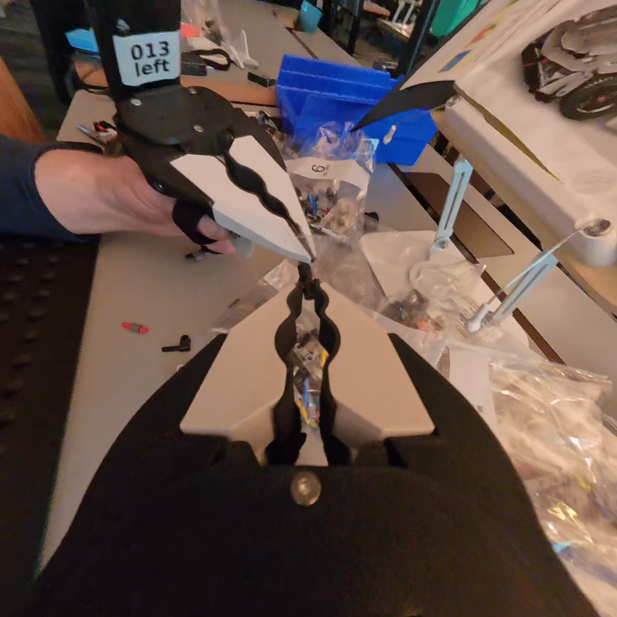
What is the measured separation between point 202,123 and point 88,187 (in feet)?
0.409

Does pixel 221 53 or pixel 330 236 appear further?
pixel 221 53

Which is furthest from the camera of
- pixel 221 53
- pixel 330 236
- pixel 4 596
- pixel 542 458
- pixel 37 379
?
pixel 221 53

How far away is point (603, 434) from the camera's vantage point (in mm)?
232

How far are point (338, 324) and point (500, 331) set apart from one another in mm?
275

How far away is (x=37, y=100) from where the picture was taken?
1798 mm

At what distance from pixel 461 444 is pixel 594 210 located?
0.199 meters

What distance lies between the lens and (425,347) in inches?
9.52

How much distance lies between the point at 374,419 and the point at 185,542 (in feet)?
0.148

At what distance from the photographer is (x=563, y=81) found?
0.197 meters

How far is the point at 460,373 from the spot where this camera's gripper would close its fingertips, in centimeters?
19.1

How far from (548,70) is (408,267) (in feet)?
0.705

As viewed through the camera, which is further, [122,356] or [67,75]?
[67,75]

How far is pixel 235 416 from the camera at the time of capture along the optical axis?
0.217 ft

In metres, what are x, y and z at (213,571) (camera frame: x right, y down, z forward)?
(-0.015, 0.040, 0.040)

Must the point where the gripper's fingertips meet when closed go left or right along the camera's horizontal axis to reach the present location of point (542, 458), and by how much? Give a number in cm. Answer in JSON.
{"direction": "right", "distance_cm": 19.8}

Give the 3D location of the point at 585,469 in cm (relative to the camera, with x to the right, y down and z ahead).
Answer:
(23.3, 13.5, 21.8)

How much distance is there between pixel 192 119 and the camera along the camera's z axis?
17.3cm

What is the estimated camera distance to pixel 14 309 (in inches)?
8.73

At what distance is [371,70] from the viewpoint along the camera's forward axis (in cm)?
57.3

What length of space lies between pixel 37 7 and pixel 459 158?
130.7 cm

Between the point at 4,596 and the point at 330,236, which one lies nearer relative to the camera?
the point at 4,596

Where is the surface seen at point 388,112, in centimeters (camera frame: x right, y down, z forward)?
(11.4, -27.7, 36.6)

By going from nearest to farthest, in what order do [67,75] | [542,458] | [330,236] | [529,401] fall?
[542,458]
[529,401]
[330,236]
[67,75]

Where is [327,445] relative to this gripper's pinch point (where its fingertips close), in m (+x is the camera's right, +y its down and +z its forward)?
(0.016, 0.132, 0.069)

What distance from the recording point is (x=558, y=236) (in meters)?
0.176

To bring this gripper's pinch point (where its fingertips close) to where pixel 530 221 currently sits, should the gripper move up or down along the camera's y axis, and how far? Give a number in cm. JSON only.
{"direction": "up", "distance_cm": 5.2}
